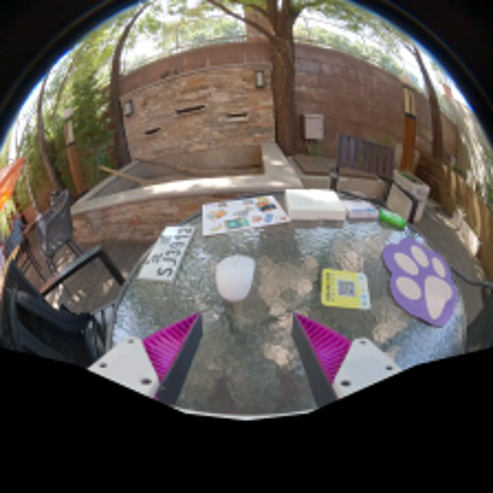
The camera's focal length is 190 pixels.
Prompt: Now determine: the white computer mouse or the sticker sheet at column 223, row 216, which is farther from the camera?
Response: sticker sheet

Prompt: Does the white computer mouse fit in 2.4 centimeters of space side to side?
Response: No

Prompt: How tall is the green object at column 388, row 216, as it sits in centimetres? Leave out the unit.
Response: 2.3

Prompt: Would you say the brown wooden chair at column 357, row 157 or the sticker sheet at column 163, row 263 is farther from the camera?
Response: brown wooden chair

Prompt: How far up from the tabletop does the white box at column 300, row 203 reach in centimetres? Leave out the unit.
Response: 3.1

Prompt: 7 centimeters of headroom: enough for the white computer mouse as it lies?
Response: Yes

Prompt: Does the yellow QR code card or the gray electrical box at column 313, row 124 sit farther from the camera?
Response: gray electrical box

